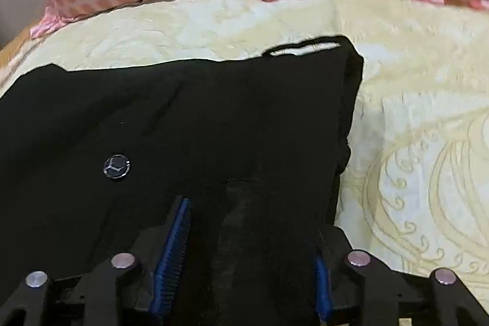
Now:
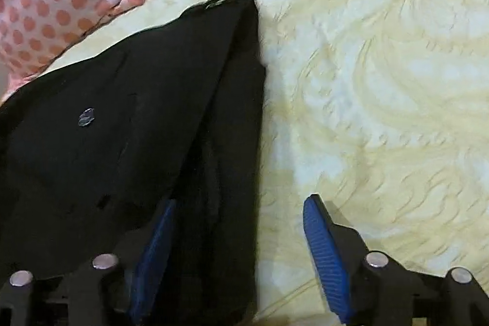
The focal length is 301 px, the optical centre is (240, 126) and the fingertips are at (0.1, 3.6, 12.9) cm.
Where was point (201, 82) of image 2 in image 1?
[283, 122]
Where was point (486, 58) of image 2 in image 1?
out of view
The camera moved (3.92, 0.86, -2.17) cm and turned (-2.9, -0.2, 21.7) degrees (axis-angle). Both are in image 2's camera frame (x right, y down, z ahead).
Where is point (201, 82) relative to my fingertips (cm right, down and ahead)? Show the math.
Match in image 1: (283, 122)
Lens distortion: small
With the camera's turn undone = (283, 122) rotated by (2.9, 0.2, -21.7) degrees = (277, 91)
Disparity in x = 277 - 201 = 76 px
Pixels from centre = 277 - 240 = 37 px
Depth = (focal length · move right - pixels from centre · move ahead) / disparity = (301 · 3.92 - 37 · (-2.17)) / 76 = (1179.92 - (-80.29)) / 76 = 1260.21 / 76 = 16.6 cm
Right of the camera = (x - centre x) · depth / focal length = (201 - 240) · 16.6 / 301 = -2.2 cm
Down from the camera = (y - centre y) · depth / focal length = (82 - 126) · 16.6 / 301 = -2.4 cm
Offset = (right, down, depth) - fingertips = (-2.2, -2.4, 16.6) - (0.1, 3.6, 12.9) = (-2.3, -6.0, 3.7) cm
Between the fingers? no
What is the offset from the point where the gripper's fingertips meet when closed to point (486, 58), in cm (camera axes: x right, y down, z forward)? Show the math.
Match in image 1: out of view, so can't triangulate
Estimated depth ≈ 11.9 cm
Right of the camera ≈ 13.4 cm
Down from the camera ≈ -3.7 cm
Offset = (right, down, depth) - fingertips = (13.4, -3.7, 11.9) - (0.1, 3.6, 12.9) = (13.3, -7.3, -1.0) cm
Between the fingers? no
